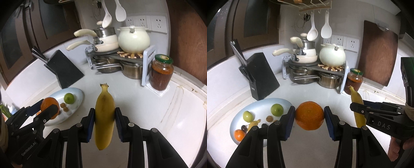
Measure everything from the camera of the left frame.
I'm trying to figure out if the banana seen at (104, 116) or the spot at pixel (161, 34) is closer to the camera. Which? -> banana seen at (104, 116)
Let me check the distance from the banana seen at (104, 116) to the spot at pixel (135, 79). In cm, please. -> 33.9
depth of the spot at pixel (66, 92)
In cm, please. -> 40.4
